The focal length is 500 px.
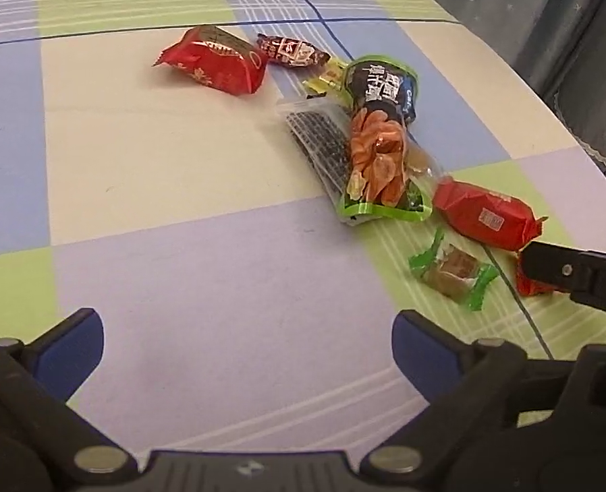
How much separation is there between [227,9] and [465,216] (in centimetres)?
24.3

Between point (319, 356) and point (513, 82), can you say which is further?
point (513, 82)

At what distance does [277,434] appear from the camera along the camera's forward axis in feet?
0.610

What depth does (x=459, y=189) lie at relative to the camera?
0.878 ft

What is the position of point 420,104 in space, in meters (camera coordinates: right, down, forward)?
(0.086, -0.100, 0.346)

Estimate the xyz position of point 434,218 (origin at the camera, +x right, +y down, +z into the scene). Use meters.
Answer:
(0.074, -0.015, 0.279)

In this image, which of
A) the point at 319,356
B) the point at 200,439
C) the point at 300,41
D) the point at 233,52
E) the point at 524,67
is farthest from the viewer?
the point at 524,67

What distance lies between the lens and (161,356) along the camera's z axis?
0.629ft

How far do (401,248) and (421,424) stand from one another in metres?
0.190

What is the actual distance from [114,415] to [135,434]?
0.011 m

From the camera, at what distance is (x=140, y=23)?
1.052 feet

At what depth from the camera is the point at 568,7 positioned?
112.3 centimetres

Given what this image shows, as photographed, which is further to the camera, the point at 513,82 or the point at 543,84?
the point at 543,84

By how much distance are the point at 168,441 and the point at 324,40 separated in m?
0.309

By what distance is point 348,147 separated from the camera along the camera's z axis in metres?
0.252

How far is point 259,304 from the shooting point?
0.218m

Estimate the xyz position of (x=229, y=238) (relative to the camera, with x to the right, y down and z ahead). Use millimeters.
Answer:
(-35, -3, 235)

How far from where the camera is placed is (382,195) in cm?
23.8

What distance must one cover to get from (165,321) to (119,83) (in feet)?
0.528

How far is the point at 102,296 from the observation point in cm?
19.9

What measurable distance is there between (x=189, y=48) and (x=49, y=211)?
0.131 m

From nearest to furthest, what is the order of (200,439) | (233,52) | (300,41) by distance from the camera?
1. (200,439)
2. (233,52)
3. (300,41)

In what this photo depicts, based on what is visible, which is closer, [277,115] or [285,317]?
[285,317]
